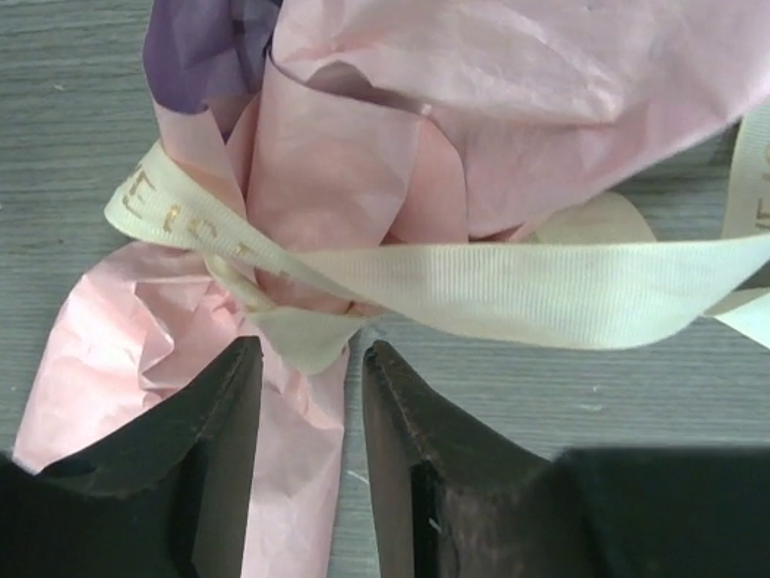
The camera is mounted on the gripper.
The lateral offset of the cream ribbon from the gripper fingertips is 58 millimeters right.
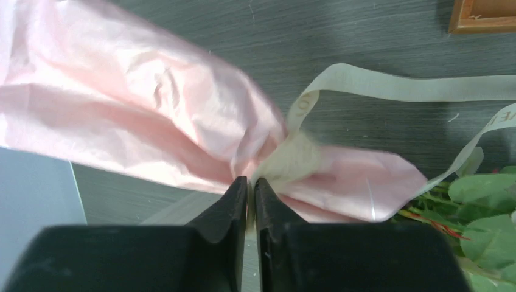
The lateral offset of the cream ribbon from the gripper fingertips is 24 millimeters right.
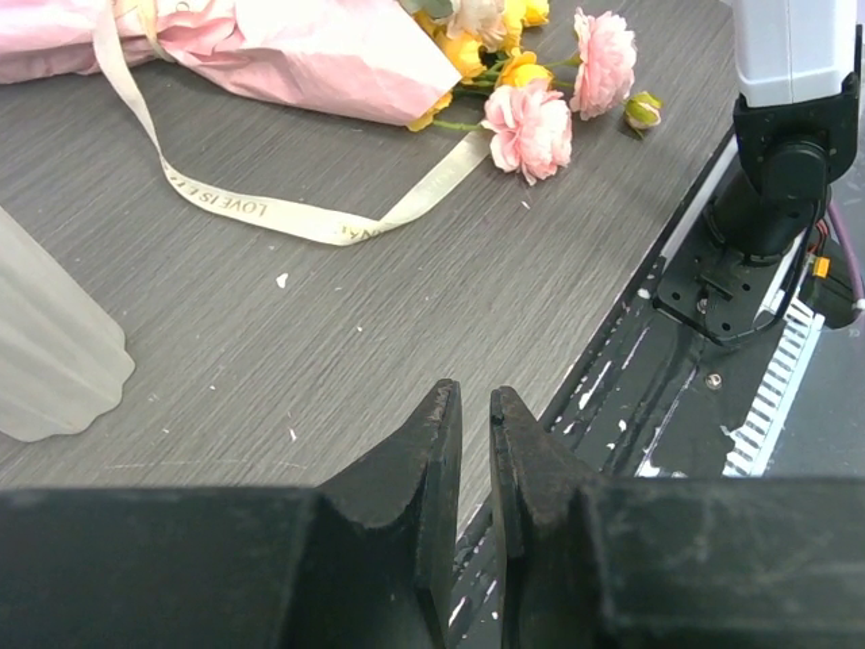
The lateral offset of the cream ribbon seen at (316, 223) from the gripper fingertips is 110 millimeters left.
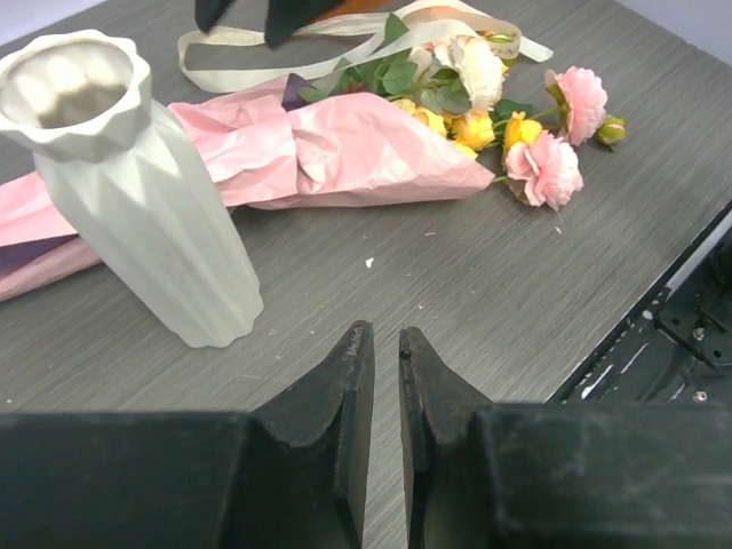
The lateral offset of the vase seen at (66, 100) from the gripper fingertips is 159 millimeters left.
